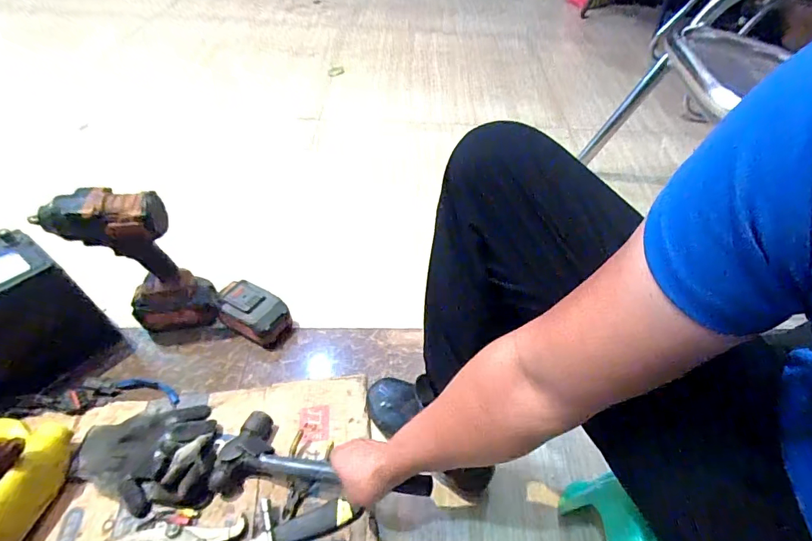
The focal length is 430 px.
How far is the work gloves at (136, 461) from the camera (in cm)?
61.5
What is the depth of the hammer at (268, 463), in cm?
60.7
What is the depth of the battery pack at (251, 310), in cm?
78.3
